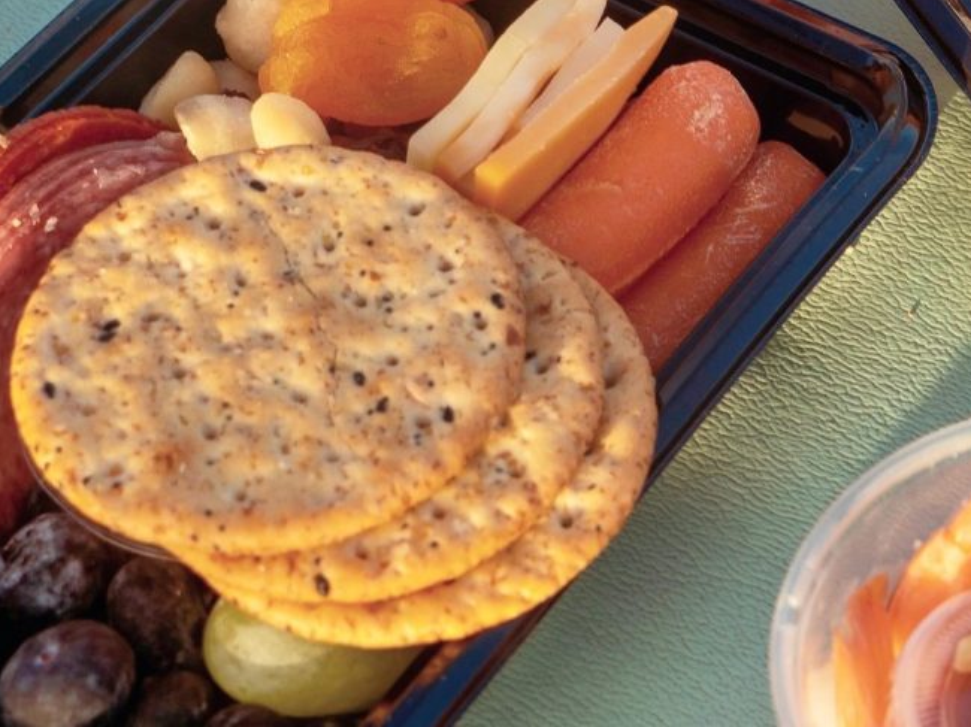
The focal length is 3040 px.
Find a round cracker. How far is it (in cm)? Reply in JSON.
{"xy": [269, 353], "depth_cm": 39.1}
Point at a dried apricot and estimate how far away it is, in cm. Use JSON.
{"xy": [372, 51], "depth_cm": 44.6}
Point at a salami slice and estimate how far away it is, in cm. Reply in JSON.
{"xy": [3, 302], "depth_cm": 41.2}
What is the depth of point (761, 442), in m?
0.44
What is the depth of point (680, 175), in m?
0.43
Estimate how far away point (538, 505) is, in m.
0.38
